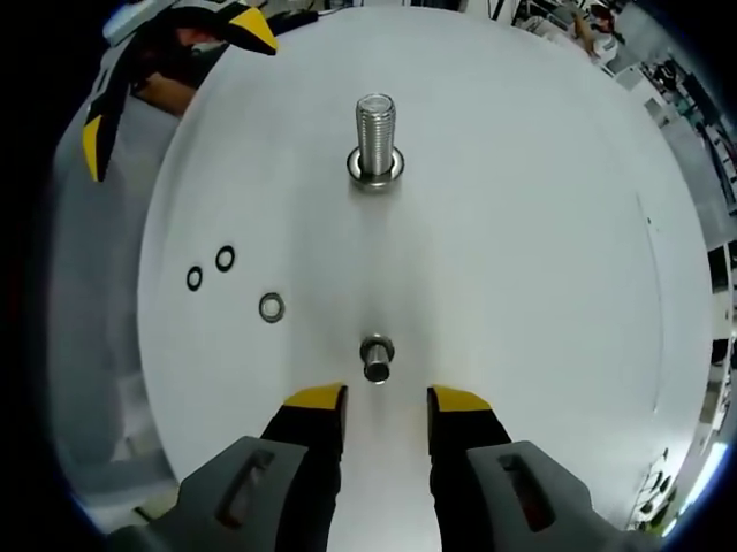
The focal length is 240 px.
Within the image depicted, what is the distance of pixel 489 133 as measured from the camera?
0.164 m

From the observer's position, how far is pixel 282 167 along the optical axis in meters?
0.159

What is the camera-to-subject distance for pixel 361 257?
0.147 metres

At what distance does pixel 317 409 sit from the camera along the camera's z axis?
0.266ft

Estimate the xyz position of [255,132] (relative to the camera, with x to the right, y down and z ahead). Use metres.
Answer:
(-0.107, -0.130, 0.166)

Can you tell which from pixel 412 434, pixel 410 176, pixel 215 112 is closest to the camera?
pixel 412 434

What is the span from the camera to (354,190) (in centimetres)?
15.4

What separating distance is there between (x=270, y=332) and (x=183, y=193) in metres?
0.156

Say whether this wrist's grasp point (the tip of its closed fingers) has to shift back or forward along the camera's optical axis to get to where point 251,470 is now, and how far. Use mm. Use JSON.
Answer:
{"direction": "back", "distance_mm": 80}

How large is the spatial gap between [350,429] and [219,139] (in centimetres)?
26.5

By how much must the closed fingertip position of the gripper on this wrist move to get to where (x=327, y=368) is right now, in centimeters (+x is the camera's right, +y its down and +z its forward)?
(-3.3, -0.9, 1.1)

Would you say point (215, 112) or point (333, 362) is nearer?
point (333, 362)

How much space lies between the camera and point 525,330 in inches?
5.46

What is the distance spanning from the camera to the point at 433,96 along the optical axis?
171 mm

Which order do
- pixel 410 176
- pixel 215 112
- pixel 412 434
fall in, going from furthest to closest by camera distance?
pixel 215 112 → pixel 410 176 → pixel 412 434

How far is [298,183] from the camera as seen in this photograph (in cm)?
15.6

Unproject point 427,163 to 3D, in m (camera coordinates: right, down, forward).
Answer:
(0.036, -0.083, 0.157)

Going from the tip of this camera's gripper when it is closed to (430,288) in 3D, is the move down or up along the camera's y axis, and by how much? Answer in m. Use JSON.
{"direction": "up", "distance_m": 0.057}

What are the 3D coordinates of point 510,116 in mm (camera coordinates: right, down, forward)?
(128, -157, 169)

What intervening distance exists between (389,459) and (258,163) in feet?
0.763

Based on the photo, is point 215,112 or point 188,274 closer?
point 188,274

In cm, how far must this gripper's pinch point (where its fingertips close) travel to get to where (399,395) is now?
1.4

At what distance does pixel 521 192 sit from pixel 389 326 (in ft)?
0.457

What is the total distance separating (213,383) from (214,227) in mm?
115

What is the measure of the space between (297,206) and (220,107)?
0.618 feet

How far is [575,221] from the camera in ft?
0.497

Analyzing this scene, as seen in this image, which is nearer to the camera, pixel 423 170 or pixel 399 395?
pixel 399 395
